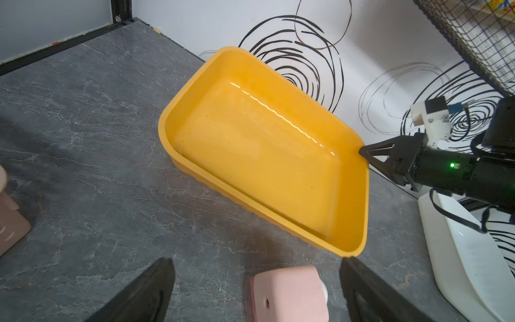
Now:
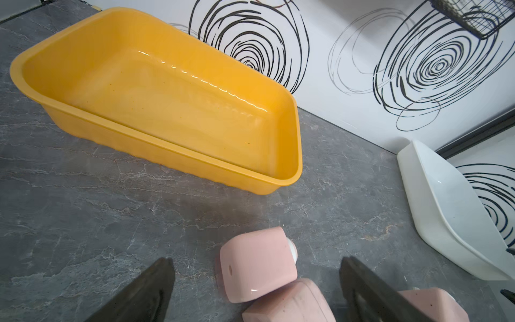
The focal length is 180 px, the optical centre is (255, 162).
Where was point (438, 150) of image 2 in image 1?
[461, 202]
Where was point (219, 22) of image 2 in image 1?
[262, 55]
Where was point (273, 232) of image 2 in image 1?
[308, 271]
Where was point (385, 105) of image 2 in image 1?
hidden
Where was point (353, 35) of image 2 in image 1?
[387, 81]
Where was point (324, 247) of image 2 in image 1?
hidden
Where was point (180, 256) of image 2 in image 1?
[214, 277]
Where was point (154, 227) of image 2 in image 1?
[193, 245]
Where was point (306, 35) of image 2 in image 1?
[342, 76]
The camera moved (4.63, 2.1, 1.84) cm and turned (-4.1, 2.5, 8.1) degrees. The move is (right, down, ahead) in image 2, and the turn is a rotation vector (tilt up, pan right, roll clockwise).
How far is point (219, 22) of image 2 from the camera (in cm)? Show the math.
Match in image 1: (262, 55)
Lens distortion: small, but non-square pixels can throw off triangulation
Depth by eye ≈ 42.8 cm
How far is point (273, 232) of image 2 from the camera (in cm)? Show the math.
Match in image 1: (308, 271)
Lens distortion: small, but non-square pixels can throw off triangulation
Depth by eye ≈ 19.8 cm
